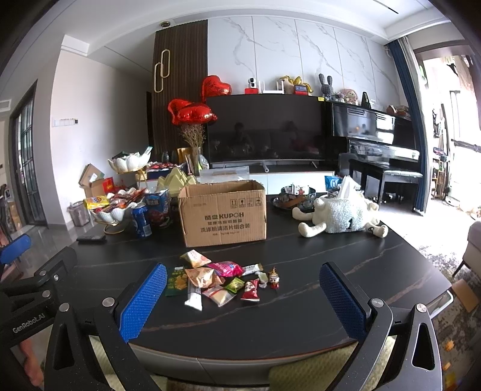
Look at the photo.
Prompt: Would it be wrong to say the white plush toy located at [354, 213] is in the left half of the picture?
Response: yes

Prompt: If I flick the white plush toy located at [354, 213] sideways toward whichever left-or-right border of the image is closest, does it go right or left?
Response: right

